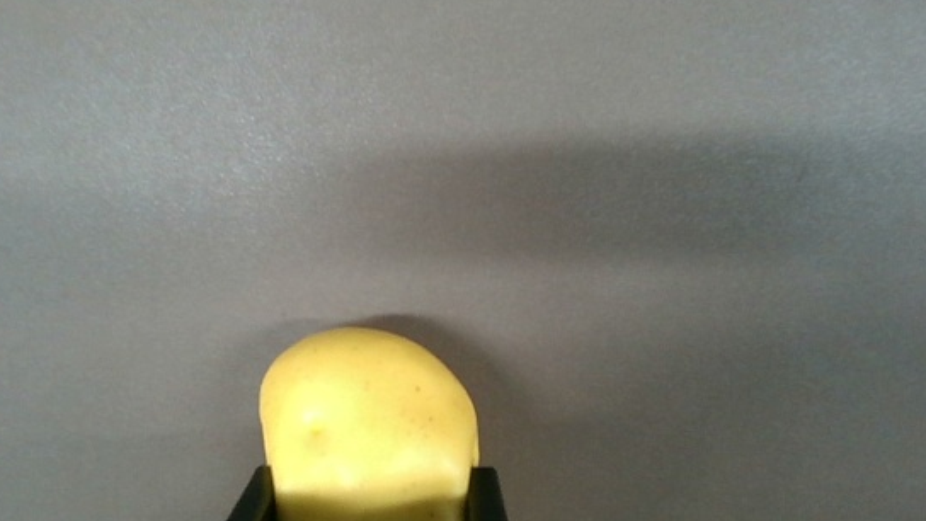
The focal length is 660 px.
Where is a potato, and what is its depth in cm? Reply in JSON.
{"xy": [366, 455], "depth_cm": 13.9}
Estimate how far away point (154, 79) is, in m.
0.17
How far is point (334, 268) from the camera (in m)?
0.18
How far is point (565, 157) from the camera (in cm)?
16.7
